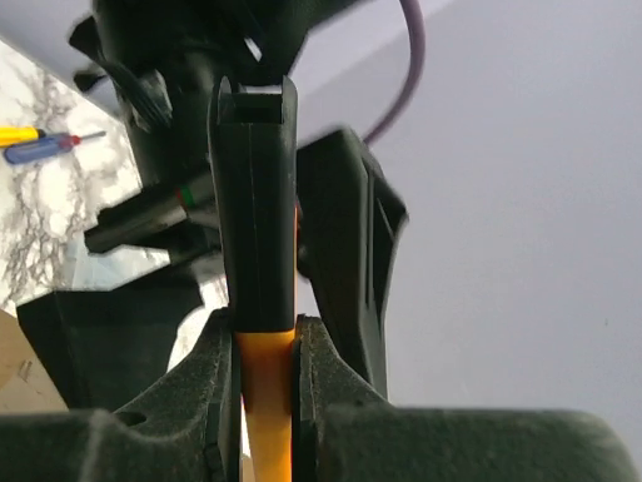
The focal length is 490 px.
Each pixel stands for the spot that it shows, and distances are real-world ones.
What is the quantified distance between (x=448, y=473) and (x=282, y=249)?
2.97 inches

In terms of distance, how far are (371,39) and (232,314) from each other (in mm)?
848

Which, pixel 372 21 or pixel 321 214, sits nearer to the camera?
pixel 321 214

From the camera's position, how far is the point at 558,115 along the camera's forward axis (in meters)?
0.723

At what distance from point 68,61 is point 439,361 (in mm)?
691

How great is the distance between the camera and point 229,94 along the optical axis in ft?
0.310

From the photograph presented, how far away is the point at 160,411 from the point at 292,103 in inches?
2.40

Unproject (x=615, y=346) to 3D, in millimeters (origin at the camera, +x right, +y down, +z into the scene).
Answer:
(357, 128, 603)

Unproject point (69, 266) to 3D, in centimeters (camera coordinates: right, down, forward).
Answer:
(-27.7, 2.8, 52.5)

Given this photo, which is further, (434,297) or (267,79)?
(434,297)

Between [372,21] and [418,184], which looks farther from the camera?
[372,21]

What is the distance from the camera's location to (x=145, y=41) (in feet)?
0.652

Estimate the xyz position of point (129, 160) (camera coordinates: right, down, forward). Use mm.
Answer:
(-292, -122, 738)

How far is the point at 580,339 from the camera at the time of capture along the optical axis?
2.037 feet

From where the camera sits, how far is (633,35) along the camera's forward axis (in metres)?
0.713

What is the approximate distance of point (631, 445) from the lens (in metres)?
0.565

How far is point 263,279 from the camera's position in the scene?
0.349ft

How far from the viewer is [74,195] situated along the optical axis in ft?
1.932

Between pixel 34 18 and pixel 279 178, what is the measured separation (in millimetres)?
724

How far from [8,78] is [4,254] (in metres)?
0.251

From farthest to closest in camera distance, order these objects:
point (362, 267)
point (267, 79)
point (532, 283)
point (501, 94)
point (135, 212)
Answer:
point (501, 94), point (532, 283), point (267, 79), point (135, 212), point (362, 267)

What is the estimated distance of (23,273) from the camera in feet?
1.531

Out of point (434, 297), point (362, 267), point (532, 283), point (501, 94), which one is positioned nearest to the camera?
point (362, 267)
